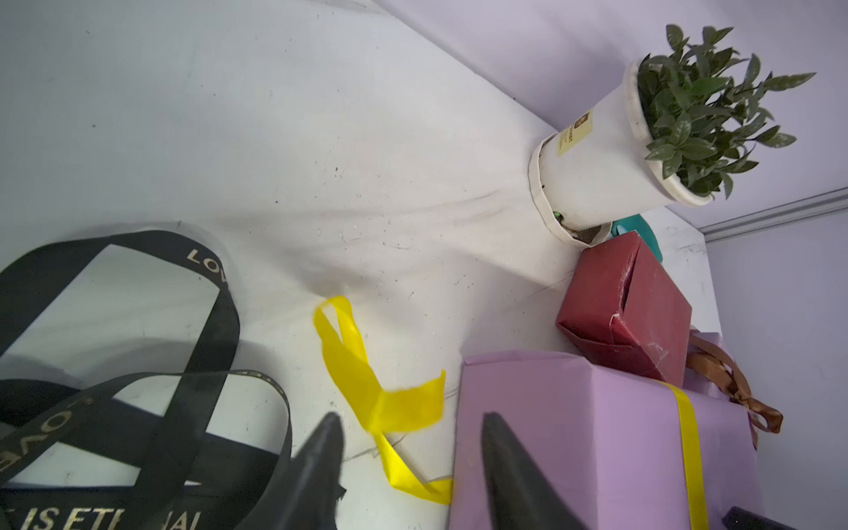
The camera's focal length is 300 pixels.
Operator: Which border of the frame, right or left, lies furthest from the white flowerpot near 596,181?
Robot: left
Operator: To get the white flowerpot near 596,181 centred in the shot as soon as possible, should the camera turn right or left?
Robot: right
